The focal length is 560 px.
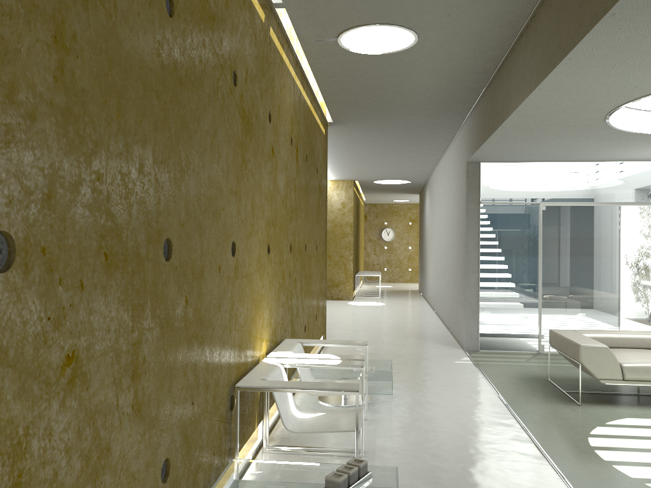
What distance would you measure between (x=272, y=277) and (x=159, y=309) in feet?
7.30

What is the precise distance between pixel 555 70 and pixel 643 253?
4980 mm

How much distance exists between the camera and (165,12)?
7.41ft

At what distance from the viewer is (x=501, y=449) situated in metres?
4.11

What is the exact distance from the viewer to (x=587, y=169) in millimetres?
7902

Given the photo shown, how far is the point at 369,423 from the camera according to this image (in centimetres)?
469

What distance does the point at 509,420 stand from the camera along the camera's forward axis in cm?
480

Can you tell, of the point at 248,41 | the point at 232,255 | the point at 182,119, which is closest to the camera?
the point at 182,119

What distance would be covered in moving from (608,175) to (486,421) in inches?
186

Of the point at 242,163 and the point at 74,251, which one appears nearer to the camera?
the point at 74,251

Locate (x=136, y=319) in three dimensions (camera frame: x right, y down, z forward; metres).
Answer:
(-0.68, 0.27, 2.01)

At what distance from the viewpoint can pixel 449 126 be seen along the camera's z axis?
8.49 m

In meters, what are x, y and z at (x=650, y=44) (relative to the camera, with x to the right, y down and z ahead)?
(1.95, -1.20, 3.40)

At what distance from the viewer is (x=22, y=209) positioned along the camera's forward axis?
138cm

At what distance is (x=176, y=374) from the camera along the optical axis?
2405mm

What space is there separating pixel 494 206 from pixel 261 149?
494cm

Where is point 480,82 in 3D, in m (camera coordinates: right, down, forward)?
(1.72, -1.79, 6.23)

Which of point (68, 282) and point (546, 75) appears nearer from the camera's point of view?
point (68, 282)

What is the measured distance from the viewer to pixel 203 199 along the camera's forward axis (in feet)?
9.01

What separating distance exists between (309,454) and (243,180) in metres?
1.97

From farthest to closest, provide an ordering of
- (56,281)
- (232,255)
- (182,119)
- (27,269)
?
1. (232,255)
2. (182,119)
3. (56,281)
4. (27,269)

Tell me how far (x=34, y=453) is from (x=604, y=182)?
8066mm
